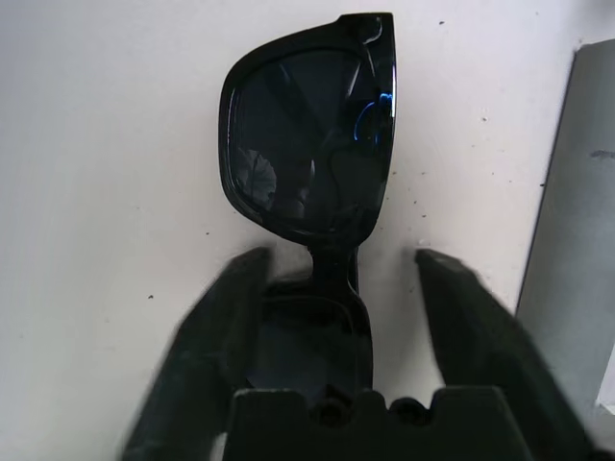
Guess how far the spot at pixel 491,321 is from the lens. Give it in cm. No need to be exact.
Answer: 9 cm.
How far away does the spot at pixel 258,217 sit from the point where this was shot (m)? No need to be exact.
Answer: 0.12 m.
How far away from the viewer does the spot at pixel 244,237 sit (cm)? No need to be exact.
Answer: 13 cm.
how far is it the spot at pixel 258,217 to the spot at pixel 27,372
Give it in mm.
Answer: 100 mm.
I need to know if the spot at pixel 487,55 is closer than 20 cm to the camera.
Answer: Yes.
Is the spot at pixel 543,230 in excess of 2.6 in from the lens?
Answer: Yes.
